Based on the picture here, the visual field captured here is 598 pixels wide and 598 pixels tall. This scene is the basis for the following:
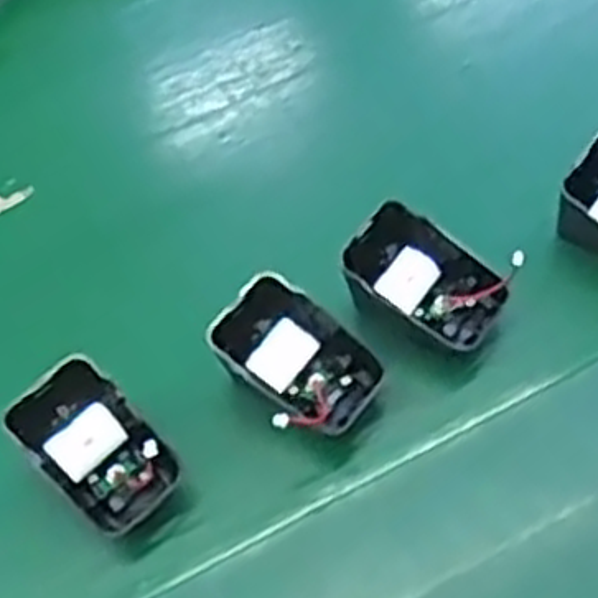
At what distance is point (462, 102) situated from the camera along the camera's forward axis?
22.16 inches

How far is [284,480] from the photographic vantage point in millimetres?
478

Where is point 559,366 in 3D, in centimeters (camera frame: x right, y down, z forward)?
(11.4, 2.9, 48.5)

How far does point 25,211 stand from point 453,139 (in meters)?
0.220

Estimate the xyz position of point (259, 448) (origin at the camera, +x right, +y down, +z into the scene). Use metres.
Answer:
(-0.017, 0.066, 0.496)

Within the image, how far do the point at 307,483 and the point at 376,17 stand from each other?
0.895 ft

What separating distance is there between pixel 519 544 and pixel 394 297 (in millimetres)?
117

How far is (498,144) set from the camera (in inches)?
21.66

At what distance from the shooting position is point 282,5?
63.3 centimetres

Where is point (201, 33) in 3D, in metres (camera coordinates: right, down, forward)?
(-0.054, -0.149, 0.625)

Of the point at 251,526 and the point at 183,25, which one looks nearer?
the point at 251,526

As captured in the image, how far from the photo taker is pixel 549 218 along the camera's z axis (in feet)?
1.721

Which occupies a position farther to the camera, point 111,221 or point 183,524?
point 111,221

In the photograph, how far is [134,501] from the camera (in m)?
0.457

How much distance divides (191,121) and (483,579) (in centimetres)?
28.6

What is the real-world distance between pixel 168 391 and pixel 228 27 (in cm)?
22.1

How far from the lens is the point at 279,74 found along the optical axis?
0.599 meters

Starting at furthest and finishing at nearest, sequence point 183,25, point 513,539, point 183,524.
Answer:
point 183,25 → point 183,524 → point 513,539

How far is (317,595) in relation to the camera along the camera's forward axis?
0.426 meters

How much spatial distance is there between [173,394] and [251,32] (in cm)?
21.9

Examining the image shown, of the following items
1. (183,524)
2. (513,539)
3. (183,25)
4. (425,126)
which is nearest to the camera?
(513,539)

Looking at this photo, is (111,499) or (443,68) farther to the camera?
(443,68)

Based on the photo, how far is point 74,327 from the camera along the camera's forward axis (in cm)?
54.9
